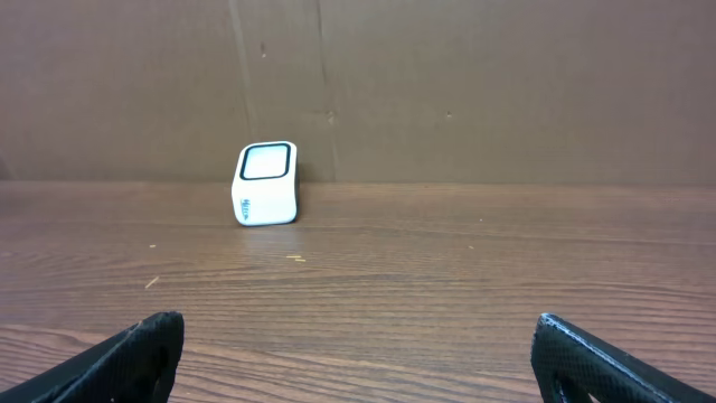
Horizontally, the white square barcode scanner at (264,188) is offset from the gripper to the left.
For the fingertips to be even with the white square barcode scanner at (264,188), the arm must advance 401mm.
